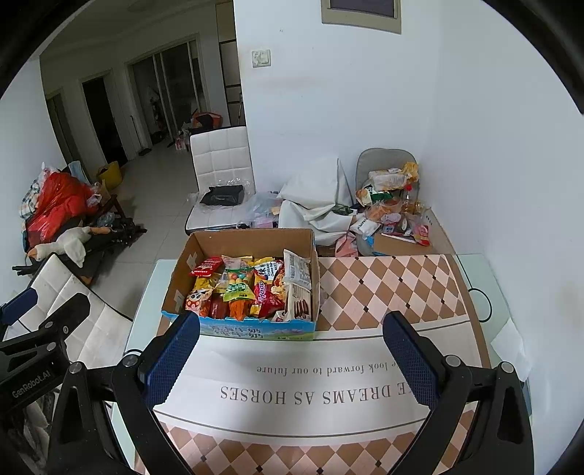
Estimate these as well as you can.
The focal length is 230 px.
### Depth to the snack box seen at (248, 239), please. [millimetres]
577

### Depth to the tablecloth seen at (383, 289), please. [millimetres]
542

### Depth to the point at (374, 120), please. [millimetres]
935

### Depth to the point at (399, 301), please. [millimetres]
512

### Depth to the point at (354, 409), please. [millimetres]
349

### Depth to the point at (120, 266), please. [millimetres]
1519

